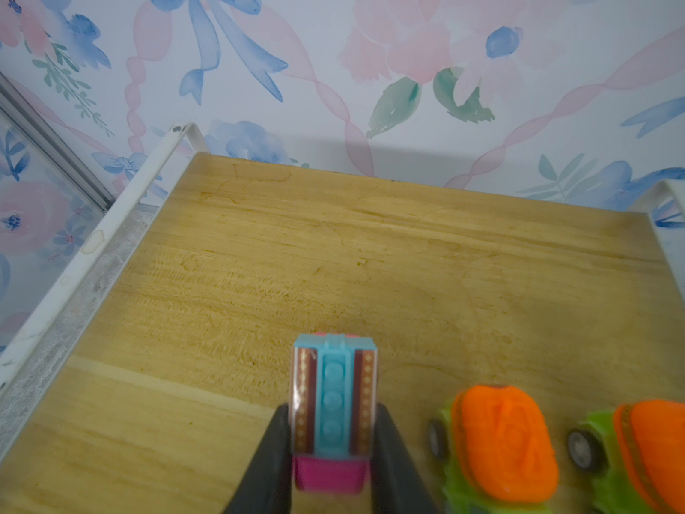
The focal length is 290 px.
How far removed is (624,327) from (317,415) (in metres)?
0.154

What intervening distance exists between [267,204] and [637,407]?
0.183 metres

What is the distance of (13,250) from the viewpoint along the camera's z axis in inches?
19.83

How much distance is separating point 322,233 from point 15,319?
2.362ft

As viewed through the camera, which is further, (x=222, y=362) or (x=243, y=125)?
(x=243, y=125)

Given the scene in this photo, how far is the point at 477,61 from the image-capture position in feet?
1.029

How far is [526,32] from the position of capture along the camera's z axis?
28.8 cm

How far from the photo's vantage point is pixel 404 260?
0.161 meters

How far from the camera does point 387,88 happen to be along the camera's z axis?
1.154 ft

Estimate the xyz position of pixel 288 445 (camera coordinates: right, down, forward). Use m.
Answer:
(-0.015, 0.049, 0.080)

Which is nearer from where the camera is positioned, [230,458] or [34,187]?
[230,458]

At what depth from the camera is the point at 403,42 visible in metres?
0.311

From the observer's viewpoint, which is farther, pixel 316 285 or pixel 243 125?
pixel 243 125

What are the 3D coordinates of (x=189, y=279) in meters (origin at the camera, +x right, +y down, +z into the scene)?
(-0.084, 0.011, 0.154)

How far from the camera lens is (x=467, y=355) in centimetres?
13.6

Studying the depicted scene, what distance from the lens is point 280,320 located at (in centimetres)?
14.3

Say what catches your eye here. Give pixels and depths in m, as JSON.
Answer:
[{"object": "shelf", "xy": [341, 249], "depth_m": 0.164}, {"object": "held pink truck", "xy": [332, 378], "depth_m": 0.082}]

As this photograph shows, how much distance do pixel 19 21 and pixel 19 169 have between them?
25.1 cm
